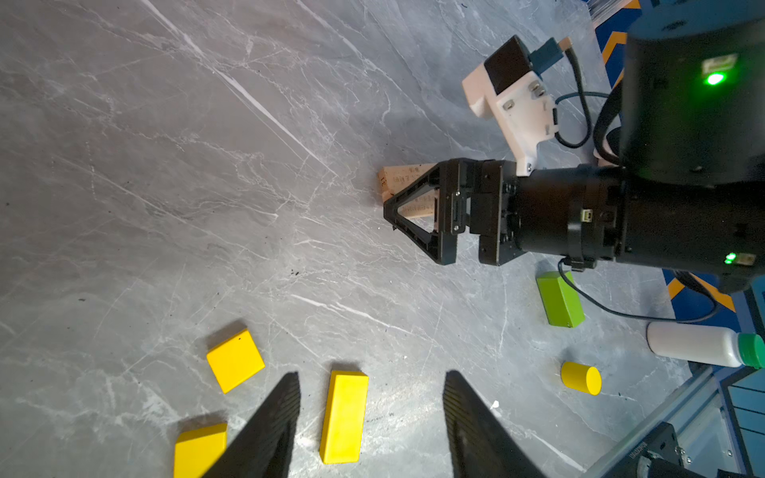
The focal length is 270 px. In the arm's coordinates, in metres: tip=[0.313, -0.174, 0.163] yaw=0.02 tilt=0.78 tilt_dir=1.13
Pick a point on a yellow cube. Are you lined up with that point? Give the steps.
Yellow cube: pixel (349, 384)
Spot straight below the gripper: (298, 335)
Offset right in the image: about 0.041 m
Offset up in the image: about -0.038 m
Image right, in the arm's axes = (cos(yaw), sin(yaw)) = (cos(0.02), sin(0.02)) = (1.000, 0.020)
Image up, in the arm's axes = (-sin(yaw), cos(yaw)) = (-0.020, 1.000)
Move = offset right * image right + offset up * image up = 0.041 * (1.000, 0.020) + (-0.038) * (-0.020, 1.000) = (0.042, -0.037) m
New position = tip + move = (0.313, -0.174) + (0.042, -0.037) = (0.355, -0.211) m
Length of the move = sqrt(0.042^2 + (-0.037)^2) = 0.056 m
Lined up (within 0.02 m)? 0.056 >= 0.02, so no
